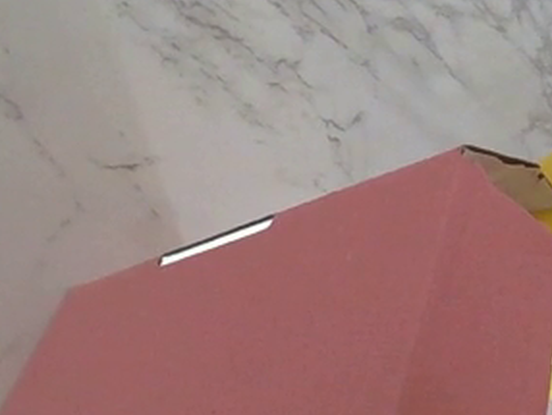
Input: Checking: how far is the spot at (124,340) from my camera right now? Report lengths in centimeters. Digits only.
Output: 16.6
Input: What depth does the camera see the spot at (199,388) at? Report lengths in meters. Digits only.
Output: 0.132
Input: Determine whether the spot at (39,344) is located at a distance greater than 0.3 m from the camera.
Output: No
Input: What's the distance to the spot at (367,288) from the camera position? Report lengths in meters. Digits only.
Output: 0.116
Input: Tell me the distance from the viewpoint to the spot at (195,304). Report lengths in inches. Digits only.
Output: 6.0
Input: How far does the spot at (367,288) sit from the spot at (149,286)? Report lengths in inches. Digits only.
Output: 2.9
